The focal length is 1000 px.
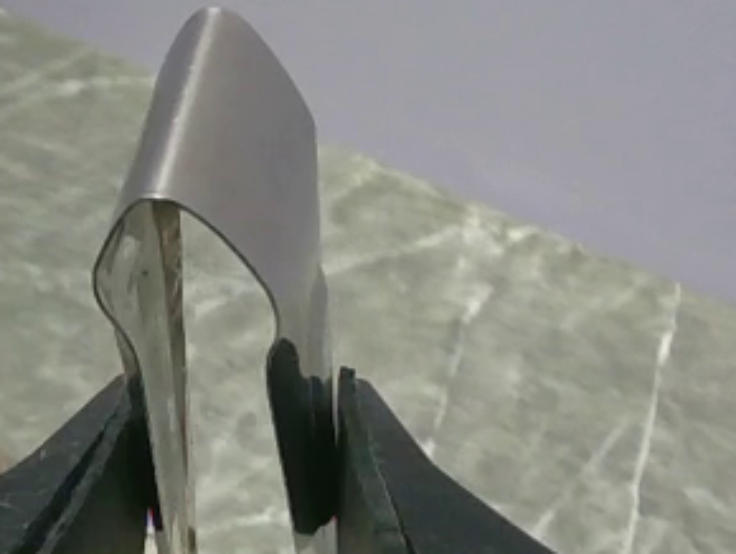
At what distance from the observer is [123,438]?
0.377 feet

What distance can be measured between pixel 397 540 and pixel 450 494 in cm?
1.2

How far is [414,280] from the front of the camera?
0.557 meters

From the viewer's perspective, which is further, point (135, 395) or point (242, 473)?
point (242, 473)

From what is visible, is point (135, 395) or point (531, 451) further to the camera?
point (531, 451)

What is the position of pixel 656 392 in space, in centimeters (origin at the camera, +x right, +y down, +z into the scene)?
(14.4, 5.8, 51.8)

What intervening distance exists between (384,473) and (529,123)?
48.2 centimetres

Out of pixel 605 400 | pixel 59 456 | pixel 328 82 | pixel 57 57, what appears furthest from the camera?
pixel 57 57

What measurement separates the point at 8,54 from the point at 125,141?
12.9cm

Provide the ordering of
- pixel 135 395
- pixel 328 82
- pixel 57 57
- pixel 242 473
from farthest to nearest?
pixel 57 57 → pixel 328 82 → pixel 242 473 → pixel 135 395

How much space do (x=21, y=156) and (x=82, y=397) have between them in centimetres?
19.2

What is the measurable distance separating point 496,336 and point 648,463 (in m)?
0.099

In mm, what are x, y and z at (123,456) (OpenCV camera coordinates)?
(-27, 20, 107)

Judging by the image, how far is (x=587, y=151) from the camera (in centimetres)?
55.7

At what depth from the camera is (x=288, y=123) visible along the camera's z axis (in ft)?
0.512

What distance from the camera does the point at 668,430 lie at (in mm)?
502

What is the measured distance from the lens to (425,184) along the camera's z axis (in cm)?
61.2

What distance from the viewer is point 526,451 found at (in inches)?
19.16

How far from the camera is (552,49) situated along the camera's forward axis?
533 mm

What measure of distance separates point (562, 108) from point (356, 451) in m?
0.465

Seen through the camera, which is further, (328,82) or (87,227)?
(328,82)

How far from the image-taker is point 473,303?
54.8 cm

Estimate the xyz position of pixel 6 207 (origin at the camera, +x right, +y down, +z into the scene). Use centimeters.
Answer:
(-21.3, -4.1, 57.1)
